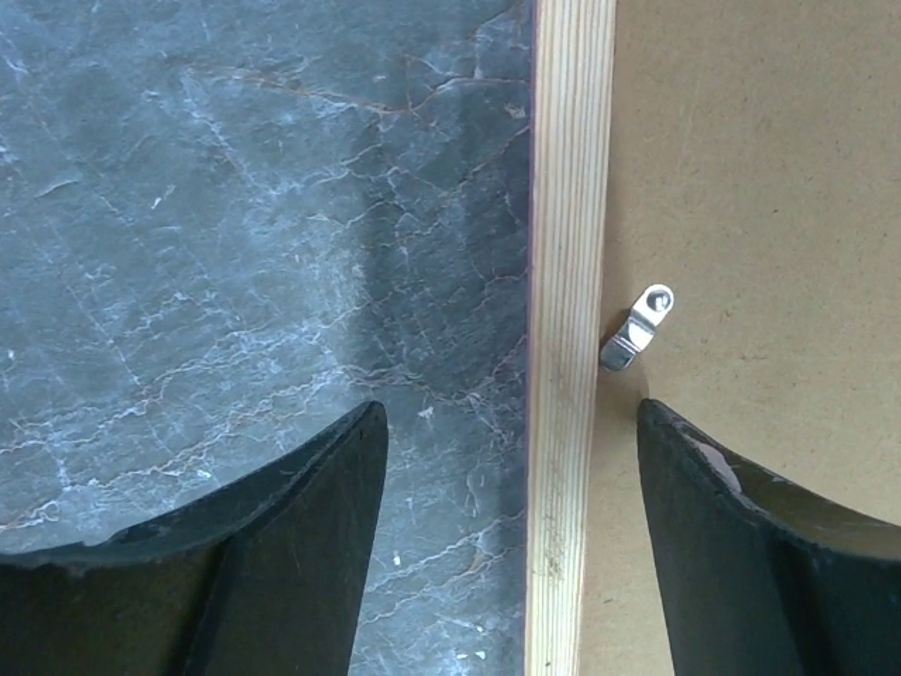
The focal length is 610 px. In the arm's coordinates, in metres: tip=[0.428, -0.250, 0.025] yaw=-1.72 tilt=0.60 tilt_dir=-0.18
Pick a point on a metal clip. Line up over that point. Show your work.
Metal clip: at (635, 328)
Spot straight below the gripper: (509, 398)
Gap right in the image ≈ 0.033 m
Gap up in the image ≈ 0.019 m
Image right, in the arm's axes = (cos(yaw), sin(yaw)) = (cos(-1.72), sin(-1.72)) = (-0.149, -0.989)
Image up, in the arm's axes = (-sin(yaw), cos(yaw)) = (0.989, -0.149)
Move = gap right · image right + gap up · image up = 0.033 · (-0.149, -0.989) + 0.019 · (0.989, -0.149) = (0.014, -0.035) m
New position = tip + move = (0.428, -0.250) + (0.014, -0.035) = (0.442, -0.285) m
Distance to move = √(0.014² + (-0.035)²) = 0.038 m
Lined up to begin with (within 0.02 m)? 0.038 ≥ 0.02, so no
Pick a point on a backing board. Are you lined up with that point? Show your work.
Backing board: at (869, 211)
Spot straight below the gripper: (509, 398)
Gap right in the image ≈ 0.088 m
Gap up in the image ≈ 0.048 m
Image right, in the arm's axes = (cos(yaw), sin(yaw)) = (cos(-1.72), sin(-1.72)) = (-0.149, -0.989)
Image up, in the arm's axes = (-sin(yaw), cos(yaw)) = (0.989, -0.149)
Move = gap right · image right + gap up · image up = 0.088 · (-0.149, -0.989) + 0.048 · (0.989, -0.149) = (0.034, -0.094) m
New position = tip + move = (0.428, -0.250) + (0.034, -0.094) = (0.462, -0.344) m
Distance to move = √(0.034² + (-0.094)²) = 0.100 m
Lined up (within 0.02 m)? 0.100 ≥ 0.02, so no
